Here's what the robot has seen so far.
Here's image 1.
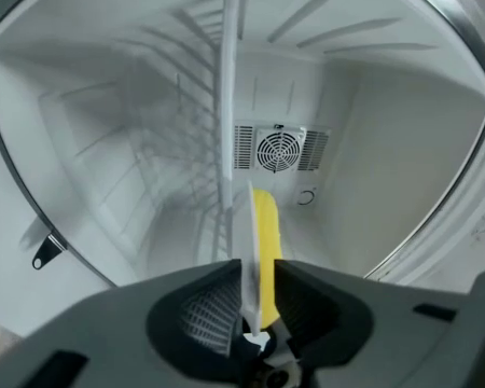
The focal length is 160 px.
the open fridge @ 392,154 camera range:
168 millimeters
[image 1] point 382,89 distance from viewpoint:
158 millimeters
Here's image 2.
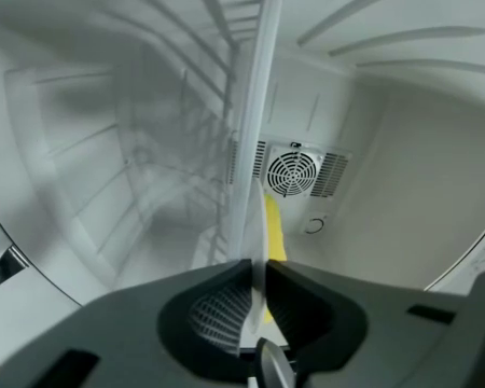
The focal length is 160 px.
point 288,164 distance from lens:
234 millimeters
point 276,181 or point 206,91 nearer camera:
Point 206,91
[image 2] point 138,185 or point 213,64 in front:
Point 213,64
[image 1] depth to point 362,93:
197 millimeters
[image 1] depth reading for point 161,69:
191 millimeters
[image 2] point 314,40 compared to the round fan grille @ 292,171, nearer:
Point 314,40
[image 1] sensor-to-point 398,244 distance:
163 millimeters
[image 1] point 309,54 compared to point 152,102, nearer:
Point 309,54
